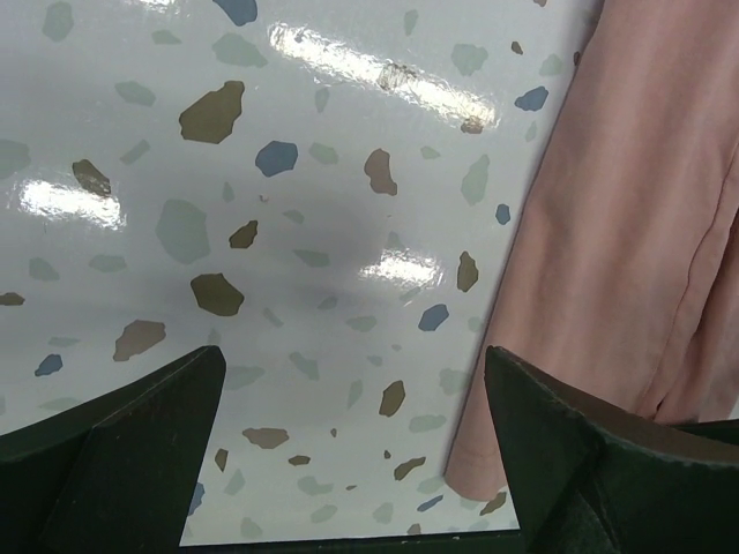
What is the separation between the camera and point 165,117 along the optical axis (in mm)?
149

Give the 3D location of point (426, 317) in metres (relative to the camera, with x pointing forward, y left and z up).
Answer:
(0.209, -0.023, -0.017)

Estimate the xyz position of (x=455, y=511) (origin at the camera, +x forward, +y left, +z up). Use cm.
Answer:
(26.4, -4.6, -13.7)

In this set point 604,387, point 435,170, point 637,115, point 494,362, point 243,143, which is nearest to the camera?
point 494,362

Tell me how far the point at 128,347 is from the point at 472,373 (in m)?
0.157

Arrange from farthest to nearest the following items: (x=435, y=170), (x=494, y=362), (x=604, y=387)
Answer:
(x=604, y=387) → (x=435, y=170) → (x=494, y=362)

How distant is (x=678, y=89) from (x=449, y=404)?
18.7cm

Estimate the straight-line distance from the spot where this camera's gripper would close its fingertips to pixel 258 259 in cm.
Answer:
5.7

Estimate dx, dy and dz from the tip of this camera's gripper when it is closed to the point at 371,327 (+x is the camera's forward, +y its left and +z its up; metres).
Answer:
(0.053, -0.006, 0.004)

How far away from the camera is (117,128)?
145 mm

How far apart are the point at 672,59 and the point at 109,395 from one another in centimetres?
25.2

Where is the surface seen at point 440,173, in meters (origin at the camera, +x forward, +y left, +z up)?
(0.186, -0.026, 0.044)

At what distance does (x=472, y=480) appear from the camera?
0.237 meters

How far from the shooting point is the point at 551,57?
183 mm

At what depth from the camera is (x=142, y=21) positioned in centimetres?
13.8

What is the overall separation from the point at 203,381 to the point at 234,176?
7.4 centimetres

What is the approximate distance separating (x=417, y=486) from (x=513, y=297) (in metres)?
0.117

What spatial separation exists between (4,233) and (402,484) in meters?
0.209

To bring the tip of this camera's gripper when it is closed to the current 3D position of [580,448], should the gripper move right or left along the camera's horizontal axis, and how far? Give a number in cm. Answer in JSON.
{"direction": "right", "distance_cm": 4.5}

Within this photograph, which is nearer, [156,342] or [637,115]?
[156,342]

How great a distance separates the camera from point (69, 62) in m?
0.136

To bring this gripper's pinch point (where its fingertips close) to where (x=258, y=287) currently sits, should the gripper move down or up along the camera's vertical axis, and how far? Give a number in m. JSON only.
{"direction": "up", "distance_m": 0.022}

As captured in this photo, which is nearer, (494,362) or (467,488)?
(494,362)

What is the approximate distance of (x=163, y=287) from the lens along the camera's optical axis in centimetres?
16.8

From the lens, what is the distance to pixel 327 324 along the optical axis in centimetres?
19.5

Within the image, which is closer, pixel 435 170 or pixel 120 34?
pixel 120 34

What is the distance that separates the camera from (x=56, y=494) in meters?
0.070
